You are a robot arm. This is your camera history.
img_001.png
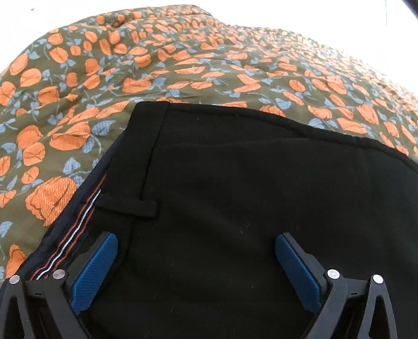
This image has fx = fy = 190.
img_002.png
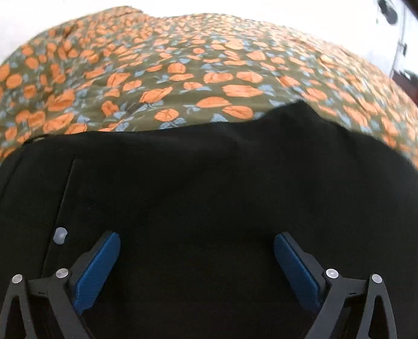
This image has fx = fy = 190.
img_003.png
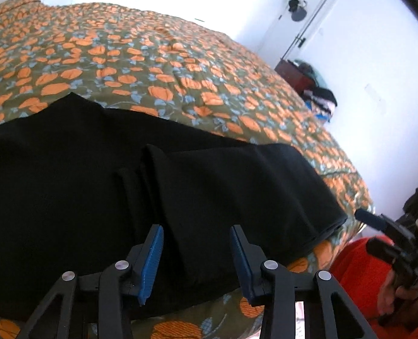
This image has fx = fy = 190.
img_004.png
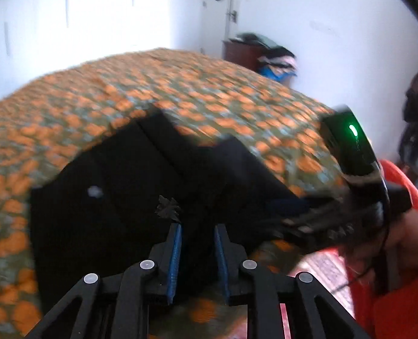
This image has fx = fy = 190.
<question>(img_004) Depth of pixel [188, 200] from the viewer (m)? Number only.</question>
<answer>0.230</answer>
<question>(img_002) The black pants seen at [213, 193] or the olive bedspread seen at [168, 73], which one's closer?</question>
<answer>black pants</answer>
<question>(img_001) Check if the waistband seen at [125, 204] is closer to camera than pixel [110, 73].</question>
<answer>Yep</answer>
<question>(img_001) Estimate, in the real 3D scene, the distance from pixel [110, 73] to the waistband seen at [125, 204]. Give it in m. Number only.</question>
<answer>0.289</answer>
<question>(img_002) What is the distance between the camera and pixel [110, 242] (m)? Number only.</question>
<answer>0.080</answer>
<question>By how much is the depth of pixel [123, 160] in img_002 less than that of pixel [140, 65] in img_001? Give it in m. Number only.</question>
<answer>0.189</answer>
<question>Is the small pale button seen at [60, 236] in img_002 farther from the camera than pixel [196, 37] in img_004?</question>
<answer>Nope</answer>
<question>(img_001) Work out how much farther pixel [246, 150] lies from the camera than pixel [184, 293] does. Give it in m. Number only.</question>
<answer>0.055</answer>
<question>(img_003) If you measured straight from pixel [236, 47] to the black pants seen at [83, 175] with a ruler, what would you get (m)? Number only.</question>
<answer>1.187</answer>
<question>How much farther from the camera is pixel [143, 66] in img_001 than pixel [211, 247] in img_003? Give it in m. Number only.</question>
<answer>0.161</answer>
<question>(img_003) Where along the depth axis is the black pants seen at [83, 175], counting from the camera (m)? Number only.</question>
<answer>0.132</answer>
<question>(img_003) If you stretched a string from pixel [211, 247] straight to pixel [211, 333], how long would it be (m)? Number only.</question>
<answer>0.076</answer>
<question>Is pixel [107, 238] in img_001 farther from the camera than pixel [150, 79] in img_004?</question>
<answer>Nope</answer>
